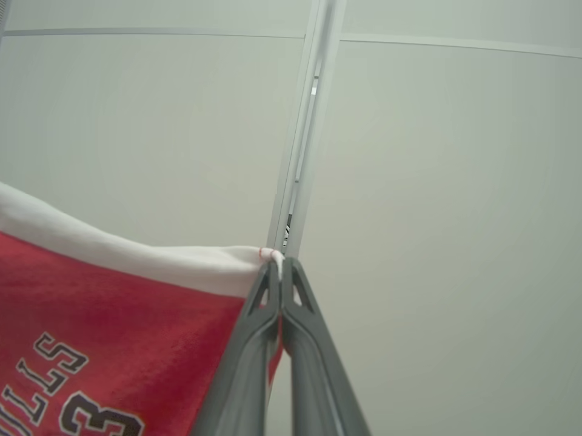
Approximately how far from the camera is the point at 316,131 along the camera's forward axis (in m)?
0.719

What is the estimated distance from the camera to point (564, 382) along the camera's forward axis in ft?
1.749

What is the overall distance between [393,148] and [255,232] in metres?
0.362

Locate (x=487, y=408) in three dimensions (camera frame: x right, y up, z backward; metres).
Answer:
(0.379, -0.366, -0.552)

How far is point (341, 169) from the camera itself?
0.698 meters

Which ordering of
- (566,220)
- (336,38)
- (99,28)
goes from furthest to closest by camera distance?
(99,28)
(336,38)
(566,220)

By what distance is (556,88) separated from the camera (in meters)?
0.628

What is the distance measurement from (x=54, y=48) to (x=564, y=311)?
1.492 meters

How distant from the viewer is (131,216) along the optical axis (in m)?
0.779

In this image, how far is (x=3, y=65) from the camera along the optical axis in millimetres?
937

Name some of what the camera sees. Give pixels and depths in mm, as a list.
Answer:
- metal post (308, 120): 726 mm

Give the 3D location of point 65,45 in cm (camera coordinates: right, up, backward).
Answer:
(-69.9, 53.7, -91.5)

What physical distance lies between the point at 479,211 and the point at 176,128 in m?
0.737

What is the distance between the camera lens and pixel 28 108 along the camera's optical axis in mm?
910

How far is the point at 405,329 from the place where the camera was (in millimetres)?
611

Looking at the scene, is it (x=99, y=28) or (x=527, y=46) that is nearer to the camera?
(x=527, y=46)

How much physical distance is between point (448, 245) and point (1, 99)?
1376 millimetres

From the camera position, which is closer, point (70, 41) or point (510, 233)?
point (510, 233)
